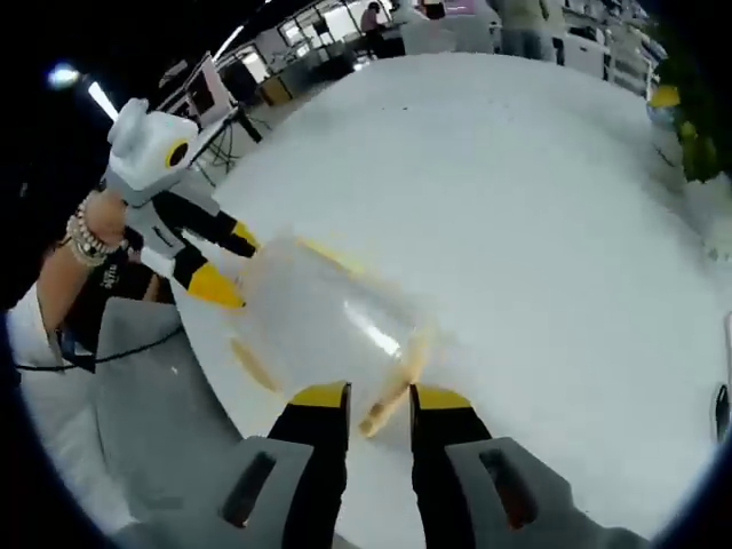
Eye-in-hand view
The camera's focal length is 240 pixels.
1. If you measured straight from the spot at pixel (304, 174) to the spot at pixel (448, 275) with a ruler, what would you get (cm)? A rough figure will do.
About 32 centimeters.
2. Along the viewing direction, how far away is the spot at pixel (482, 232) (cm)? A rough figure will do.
About 23 centimeters.
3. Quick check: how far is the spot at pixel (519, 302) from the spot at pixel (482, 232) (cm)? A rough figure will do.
About 8 centimeters.
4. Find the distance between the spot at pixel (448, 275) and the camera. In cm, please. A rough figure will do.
About 22 centimeters.
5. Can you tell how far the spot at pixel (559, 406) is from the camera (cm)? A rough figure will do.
About 13 centimeters.
